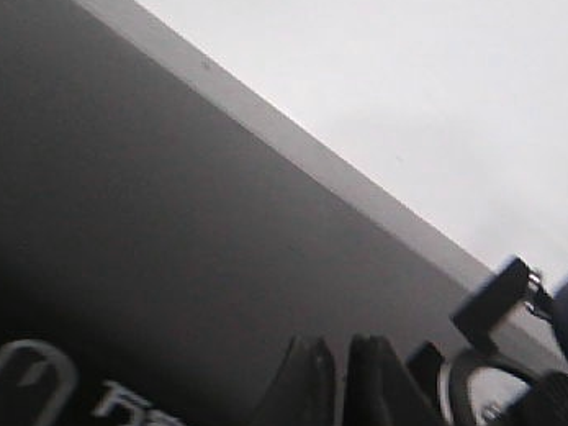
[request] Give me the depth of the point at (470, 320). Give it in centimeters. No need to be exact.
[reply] 42
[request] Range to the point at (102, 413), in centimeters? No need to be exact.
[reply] 24
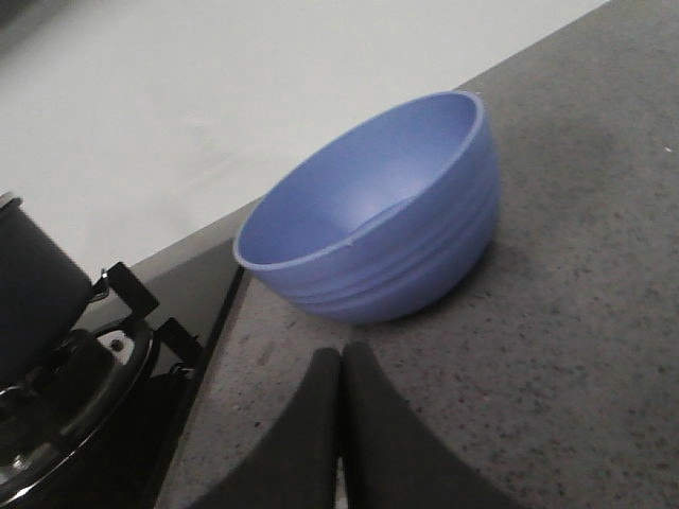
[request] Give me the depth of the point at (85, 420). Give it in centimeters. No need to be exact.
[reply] 35
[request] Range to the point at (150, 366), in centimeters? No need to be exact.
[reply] 38
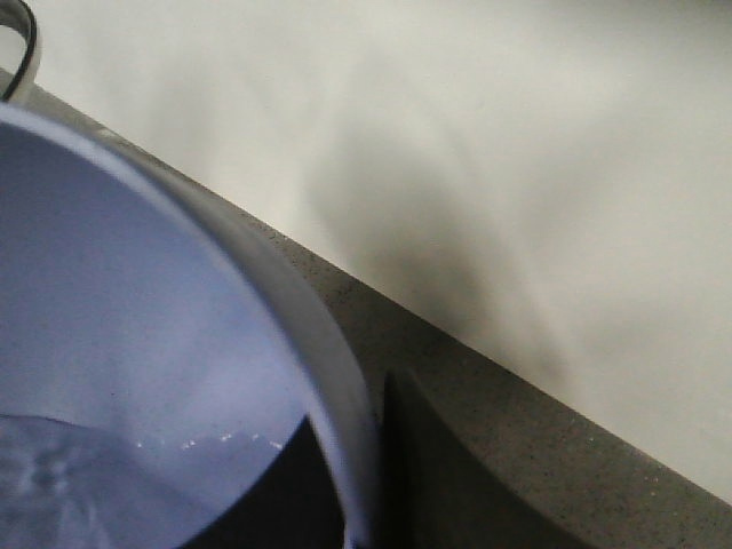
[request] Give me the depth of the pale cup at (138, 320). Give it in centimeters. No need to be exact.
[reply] 16
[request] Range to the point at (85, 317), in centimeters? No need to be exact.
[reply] 16
